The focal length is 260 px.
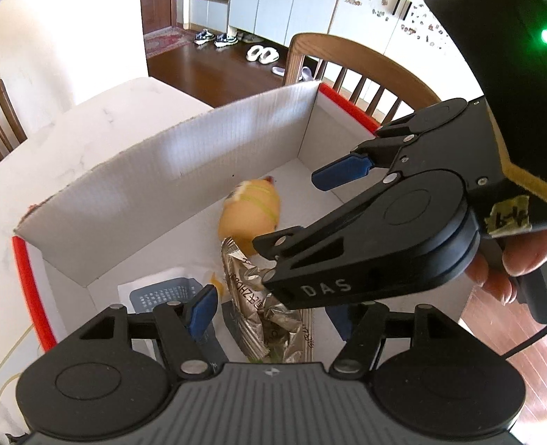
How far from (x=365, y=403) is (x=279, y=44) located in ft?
7.75

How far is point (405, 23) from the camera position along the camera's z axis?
1.06 m

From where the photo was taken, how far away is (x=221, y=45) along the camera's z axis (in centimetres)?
197.2

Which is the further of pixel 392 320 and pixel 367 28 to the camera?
pixel 367 28

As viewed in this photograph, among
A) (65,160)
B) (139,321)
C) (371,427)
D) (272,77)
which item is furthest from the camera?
(272,77)

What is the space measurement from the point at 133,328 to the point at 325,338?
0.19 metres

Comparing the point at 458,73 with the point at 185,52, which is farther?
the point at 185,52

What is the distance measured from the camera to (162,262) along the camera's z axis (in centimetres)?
23.8

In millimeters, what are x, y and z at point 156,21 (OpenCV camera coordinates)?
(-1280, -2218, 1998)

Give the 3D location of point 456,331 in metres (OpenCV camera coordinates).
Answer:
(0.062, 0.037, 0.066)

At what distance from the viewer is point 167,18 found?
207.4 cm

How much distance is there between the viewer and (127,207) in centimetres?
19.7

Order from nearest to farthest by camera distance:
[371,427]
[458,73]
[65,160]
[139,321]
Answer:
[371,427] → [139,321] → [65,160] → [458,73]

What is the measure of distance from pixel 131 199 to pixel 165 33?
298.3 cm

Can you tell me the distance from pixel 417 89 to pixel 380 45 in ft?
3.88

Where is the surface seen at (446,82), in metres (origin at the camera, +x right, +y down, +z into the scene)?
(1.056, -0.858, 1.155)

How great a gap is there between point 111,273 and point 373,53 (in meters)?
0.69

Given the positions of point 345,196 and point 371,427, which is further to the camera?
point 345,196

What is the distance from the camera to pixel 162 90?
1.240 feet

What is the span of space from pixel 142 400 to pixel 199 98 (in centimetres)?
184.2

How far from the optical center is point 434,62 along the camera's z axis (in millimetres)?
1121

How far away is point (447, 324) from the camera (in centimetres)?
7.2

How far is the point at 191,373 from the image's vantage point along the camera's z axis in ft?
0.18
